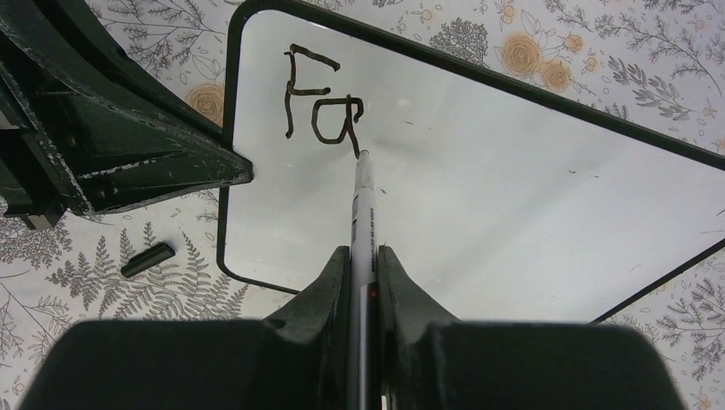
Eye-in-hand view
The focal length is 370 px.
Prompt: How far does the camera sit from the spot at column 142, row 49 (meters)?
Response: Somewhere near 0.302 meters.

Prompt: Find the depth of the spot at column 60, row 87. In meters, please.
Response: About 0.151 meters.

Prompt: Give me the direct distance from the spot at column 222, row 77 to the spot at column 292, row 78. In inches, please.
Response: My estimate is 6.9 inches.

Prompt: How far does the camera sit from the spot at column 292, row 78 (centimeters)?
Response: Maybe 16.9 centimeters.

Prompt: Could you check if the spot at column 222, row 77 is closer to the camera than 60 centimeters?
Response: Yep

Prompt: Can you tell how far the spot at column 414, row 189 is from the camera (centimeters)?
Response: Its depth is about 21.1 centimeters.

